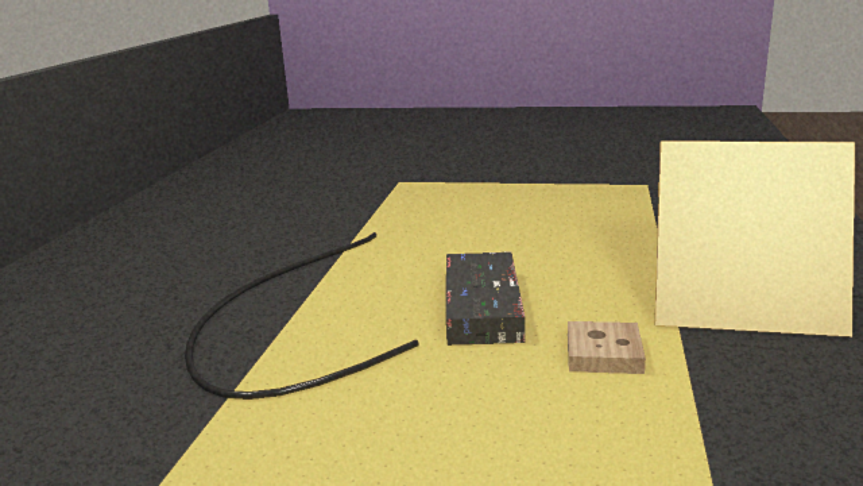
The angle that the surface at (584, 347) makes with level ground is 0°.
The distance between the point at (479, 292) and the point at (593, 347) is 12.7 centimeters.
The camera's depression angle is 22°.
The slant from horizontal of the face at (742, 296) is 64°.
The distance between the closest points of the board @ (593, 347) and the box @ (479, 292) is 3.7 centimeters.
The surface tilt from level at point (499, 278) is 0°.
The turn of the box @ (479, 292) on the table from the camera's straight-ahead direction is 2°.
